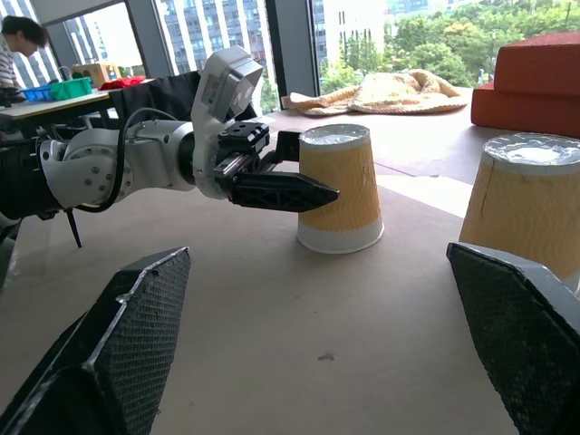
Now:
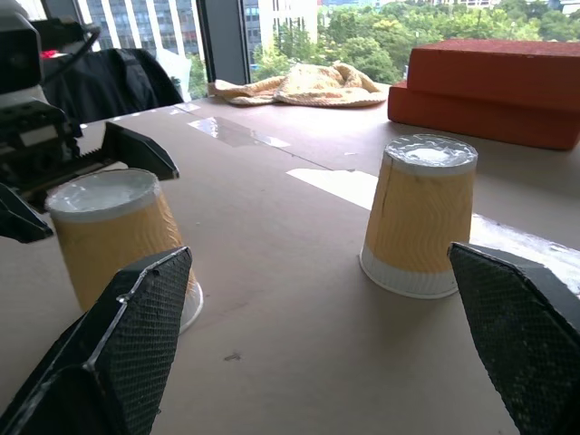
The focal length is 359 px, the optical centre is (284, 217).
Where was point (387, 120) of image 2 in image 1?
[470, 125]
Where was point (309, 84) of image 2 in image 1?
[384, 92]
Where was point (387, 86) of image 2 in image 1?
[469, 89]
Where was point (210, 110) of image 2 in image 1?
[286, 122]
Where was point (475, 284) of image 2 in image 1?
on the gripper
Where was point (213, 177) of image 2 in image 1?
hidden
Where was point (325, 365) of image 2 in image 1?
[425, 371]
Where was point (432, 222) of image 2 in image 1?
[541, 224]
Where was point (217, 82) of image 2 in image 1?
[292, 95]
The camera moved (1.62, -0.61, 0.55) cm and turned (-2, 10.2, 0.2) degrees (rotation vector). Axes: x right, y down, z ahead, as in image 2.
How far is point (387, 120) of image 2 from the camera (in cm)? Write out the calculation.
Same point in image 1: (470, 125)
Lens distortion: small
With the camera's turn undone = (470, 125) rotated by (2, -10.2, -0.2) degrees = (396, 118)
Shift in x = 396 - 387 = 9 px, too small to triangulate
Estimated depth ≈ 51.4 cm
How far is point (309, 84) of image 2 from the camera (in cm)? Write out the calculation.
Same point in image 1: (384, 92)
Lens distortion: small
With the camera's turn undone = (384, 92) rotated by (2, -10.2, -0.2) degrees = (318, 82)
Shift in x = 318 - 309 = 9 px, too small to triangulate
Estimated depth ≈ 57.6 cm
